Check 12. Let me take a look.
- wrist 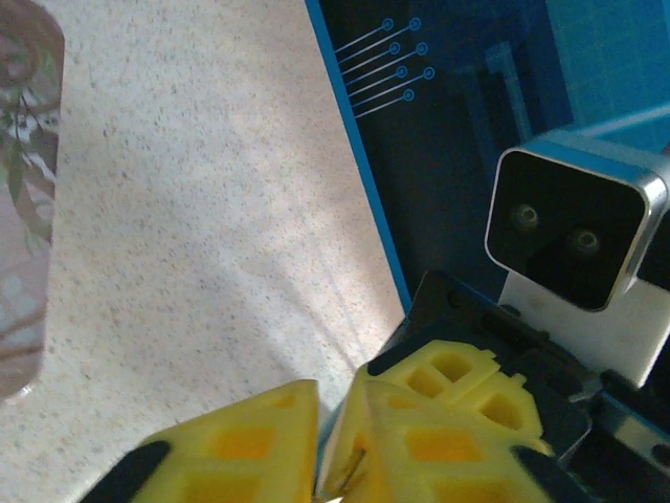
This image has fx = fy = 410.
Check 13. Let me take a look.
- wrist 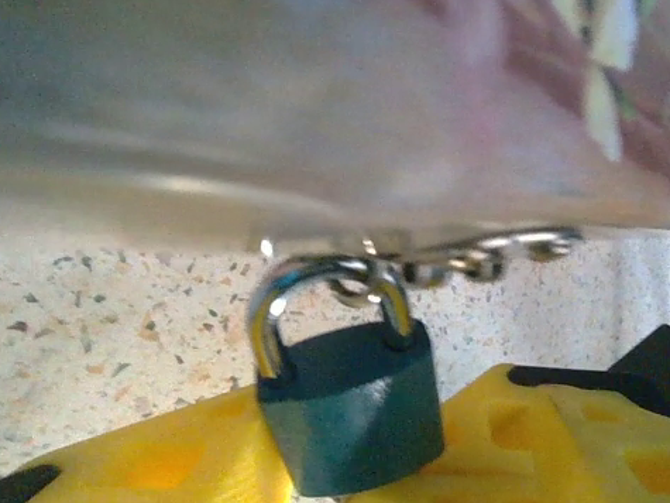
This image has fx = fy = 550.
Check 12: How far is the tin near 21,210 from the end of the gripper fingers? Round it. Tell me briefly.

From the fingertips, the distance to the tin near 21,210 comes to 16 cm.

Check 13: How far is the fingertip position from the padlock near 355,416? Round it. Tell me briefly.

Straight-line range from the fingertips to the padlock near 355,416: 2 cm.

